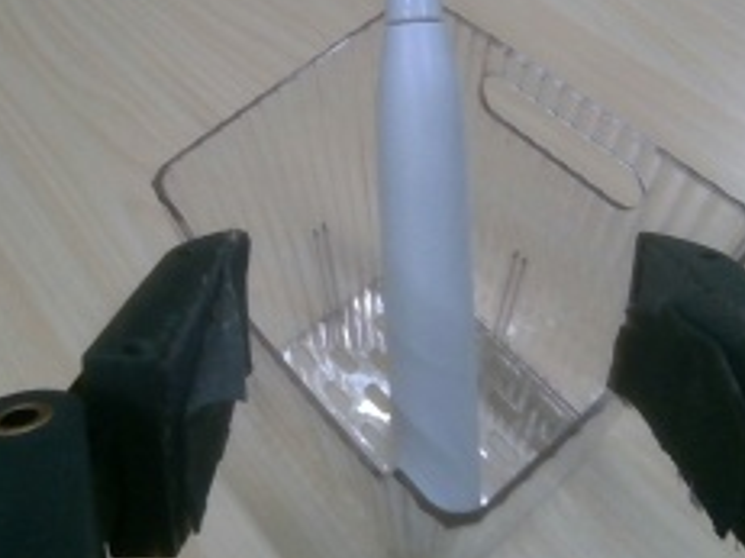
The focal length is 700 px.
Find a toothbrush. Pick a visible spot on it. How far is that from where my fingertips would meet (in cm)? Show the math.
Where the fingertips would meet: pixel (428, 273), depth ~ 11.2 cm
Toothbrush: pixel (424, 172), depth ~ 17.6 cm
Forward = object depth - fingertip depth = 17.6 - 11.2 = 6.4 cm
Right of the fingertips ~ 0.4 cm
Down from the fingertips ~ -2.1 cm
Total distance = sqrt(forward**2 + right**2 + down**2) = sqrt(6.4**2 + 0.4**2 + (-2.1)**2) = 6.7 cm
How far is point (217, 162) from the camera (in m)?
0.180
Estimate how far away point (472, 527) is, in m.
0.123
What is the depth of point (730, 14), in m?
0.369
